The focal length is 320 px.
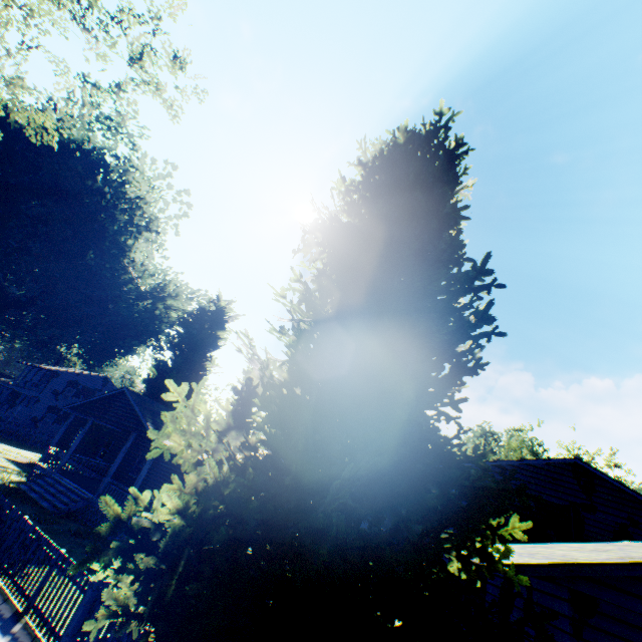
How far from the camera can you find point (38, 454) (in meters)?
31.6

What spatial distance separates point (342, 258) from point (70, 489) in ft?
68.9

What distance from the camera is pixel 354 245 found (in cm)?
763

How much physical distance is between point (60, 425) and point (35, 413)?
3.28m

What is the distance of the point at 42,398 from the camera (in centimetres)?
3909

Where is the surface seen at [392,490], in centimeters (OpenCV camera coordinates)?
(119, 281, 534)

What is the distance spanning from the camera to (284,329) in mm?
6023

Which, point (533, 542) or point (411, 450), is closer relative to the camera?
point (411, 450)

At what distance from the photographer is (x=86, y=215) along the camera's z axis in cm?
2472

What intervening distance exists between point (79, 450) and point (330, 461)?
30856 mm

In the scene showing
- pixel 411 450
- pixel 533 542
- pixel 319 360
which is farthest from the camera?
pixel 533 542

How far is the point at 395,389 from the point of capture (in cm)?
631

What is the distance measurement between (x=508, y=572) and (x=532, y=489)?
13.0 m

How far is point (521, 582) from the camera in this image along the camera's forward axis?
521cm

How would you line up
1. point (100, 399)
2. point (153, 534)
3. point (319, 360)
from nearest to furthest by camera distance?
point (153, 534), point (319, 360), point (100, 399)

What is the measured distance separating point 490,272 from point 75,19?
1210 cm

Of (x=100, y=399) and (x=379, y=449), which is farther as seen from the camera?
(x=100, y=399)

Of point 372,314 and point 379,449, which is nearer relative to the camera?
point 379,449

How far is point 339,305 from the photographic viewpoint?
688 cm

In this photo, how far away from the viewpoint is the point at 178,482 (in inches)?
244

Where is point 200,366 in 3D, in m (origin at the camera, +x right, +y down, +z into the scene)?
(-12.20, 4.61, 32.41)

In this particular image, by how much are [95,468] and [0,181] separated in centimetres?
2331

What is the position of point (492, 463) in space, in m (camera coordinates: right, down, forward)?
(8.45, 7.06, 15.85)
